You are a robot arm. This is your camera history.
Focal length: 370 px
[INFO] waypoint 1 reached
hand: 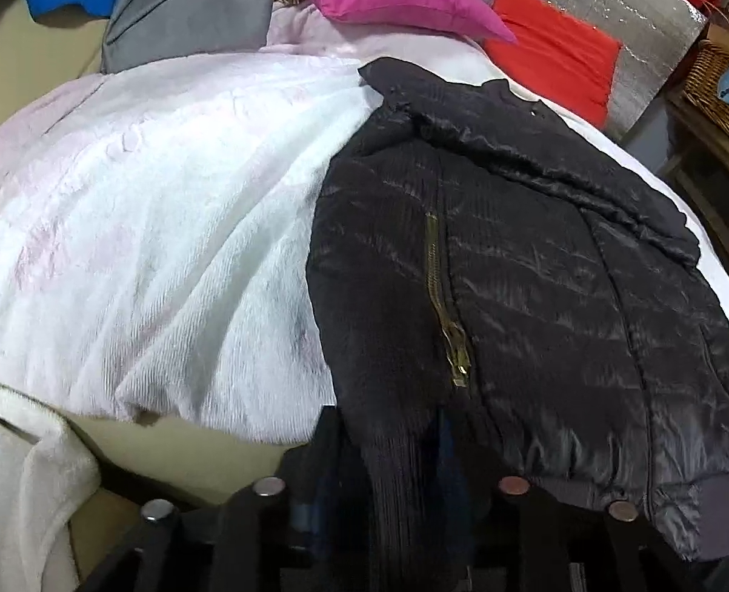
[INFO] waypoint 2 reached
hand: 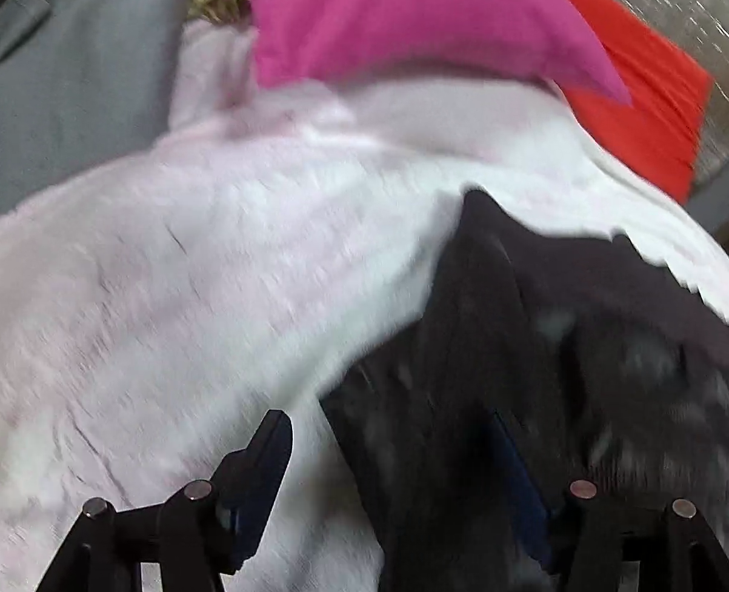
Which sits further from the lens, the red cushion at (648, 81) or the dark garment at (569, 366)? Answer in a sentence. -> It would be the red cushion.
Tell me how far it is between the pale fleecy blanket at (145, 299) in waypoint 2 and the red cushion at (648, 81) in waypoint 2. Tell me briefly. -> Estimated: 818 mm.
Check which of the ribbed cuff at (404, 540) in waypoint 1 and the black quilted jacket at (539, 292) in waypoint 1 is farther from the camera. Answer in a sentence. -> I'd go with the black quilted jacket.
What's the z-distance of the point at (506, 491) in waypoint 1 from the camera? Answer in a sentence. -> That's 69 mm.
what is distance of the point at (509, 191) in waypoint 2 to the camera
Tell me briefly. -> Roughly 305 mm.
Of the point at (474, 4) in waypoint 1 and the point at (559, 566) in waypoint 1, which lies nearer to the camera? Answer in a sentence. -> Pretty sure it's the point at (559, 566) in waypoint 1.
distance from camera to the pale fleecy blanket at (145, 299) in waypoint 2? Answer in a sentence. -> I'd say 169 mm.
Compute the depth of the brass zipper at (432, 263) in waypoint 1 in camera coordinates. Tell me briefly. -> 205 mm, roughly.
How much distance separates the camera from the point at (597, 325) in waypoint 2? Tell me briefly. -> Roughly 170 mm.
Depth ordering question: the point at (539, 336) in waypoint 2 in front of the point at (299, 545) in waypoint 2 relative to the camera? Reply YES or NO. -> NO
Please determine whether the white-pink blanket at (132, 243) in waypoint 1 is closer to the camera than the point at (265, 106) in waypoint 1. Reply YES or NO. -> YES
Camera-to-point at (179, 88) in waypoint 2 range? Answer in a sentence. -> It's about 269 mm away.
